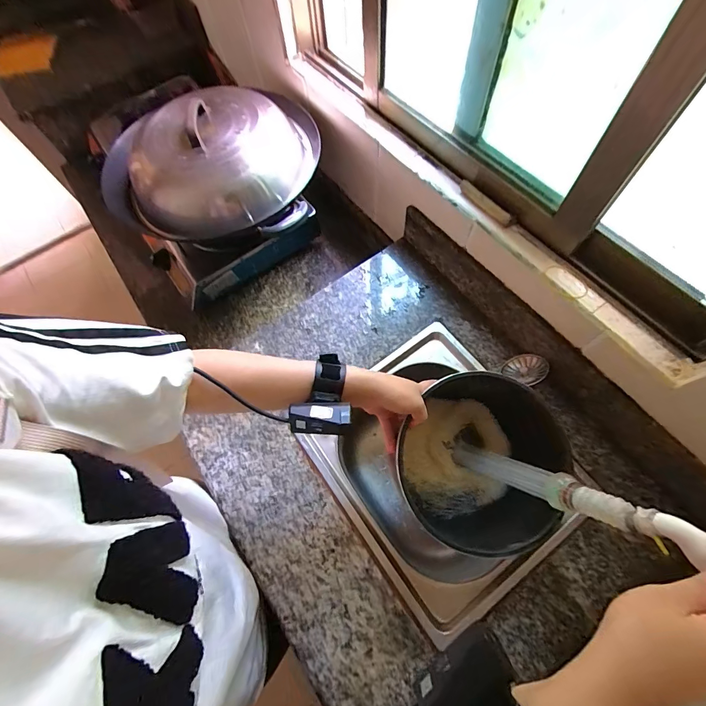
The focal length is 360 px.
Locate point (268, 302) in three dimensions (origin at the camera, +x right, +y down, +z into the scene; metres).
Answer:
(-0.207, -0.125, 0.888)

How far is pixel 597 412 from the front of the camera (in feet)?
1.839

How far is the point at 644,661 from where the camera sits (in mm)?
228

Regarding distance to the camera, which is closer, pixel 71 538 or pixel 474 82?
pixel 71 538

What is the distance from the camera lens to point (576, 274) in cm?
53.2

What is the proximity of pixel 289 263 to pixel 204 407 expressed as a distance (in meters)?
0.601

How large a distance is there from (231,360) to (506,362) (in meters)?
0.464

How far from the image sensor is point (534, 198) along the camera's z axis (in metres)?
0.543

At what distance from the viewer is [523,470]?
18.82 inches

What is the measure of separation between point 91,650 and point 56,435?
124mm

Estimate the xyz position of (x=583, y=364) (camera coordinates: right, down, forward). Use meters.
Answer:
(0.354, 0.018, 0.557)

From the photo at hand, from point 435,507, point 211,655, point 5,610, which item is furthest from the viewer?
point 435,507

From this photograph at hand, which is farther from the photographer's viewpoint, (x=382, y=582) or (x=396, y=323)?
(x=396, y=323)

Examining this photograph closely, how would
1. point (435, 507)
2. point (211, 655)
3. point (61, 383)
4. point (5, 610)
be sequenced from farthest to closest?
point (435, 507) > point (211, 655) > point (61, 383) > point (5, 610)

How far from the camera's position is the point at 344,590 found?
51.5 centimetres

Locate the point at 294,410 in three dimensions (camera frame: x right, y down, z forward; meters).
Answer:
(-0.065, 0.064, 0.400)

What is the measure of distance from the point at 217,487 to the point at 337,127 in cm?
76.0

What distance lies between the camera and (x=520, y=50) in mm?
474

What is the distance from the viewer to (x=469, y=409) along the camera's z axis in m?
0.614

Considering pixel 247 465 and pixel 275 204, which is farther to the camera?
pixel 275 204

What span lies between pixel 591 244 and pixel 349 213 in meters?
0.588

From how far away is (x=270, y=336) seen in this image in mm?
688

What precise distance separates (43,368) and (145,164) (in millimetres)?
679
